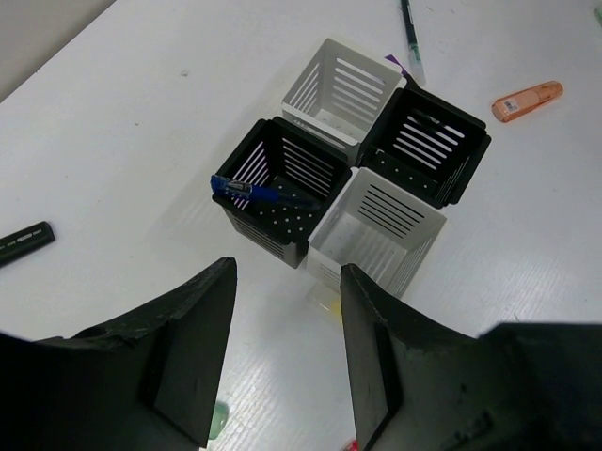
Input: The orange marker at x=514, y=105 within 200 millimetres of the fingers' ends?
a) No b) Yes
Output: a) No
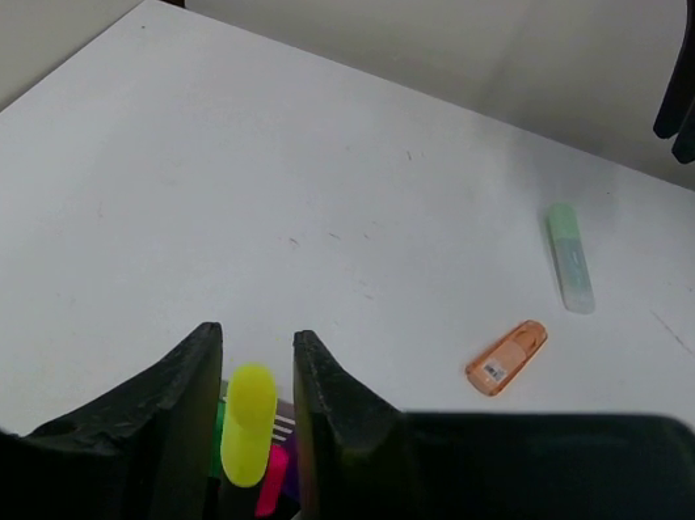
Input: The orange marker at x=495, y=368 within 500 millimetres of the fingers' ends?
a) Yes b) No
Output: a) Yes
